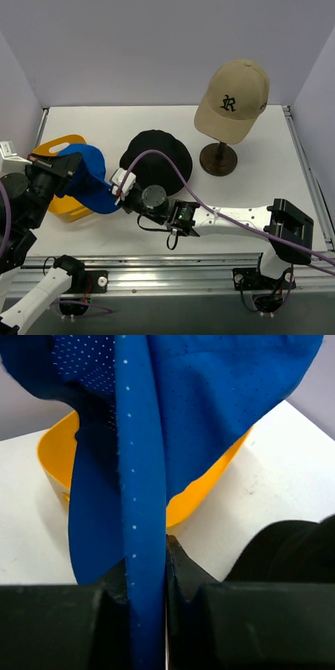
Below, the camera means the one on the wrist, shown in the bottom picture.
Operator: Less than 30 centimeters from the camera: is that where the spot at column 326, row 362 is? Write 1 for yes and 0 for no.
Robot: 0
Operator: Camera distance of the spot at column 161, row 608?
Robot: 8.9 centimeters
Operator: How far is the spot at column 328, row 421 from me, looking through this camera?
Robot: 61.9 centimeters
